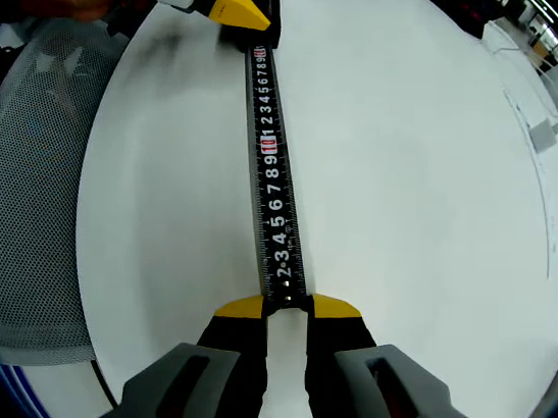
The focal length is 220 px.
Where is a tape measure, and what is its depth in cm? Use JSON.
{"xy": [275, 213], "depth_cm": 11.9}
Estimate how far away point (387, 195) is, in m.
0.14
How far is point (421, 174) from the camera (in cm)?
14.3
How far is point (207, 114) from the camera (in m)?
0.16
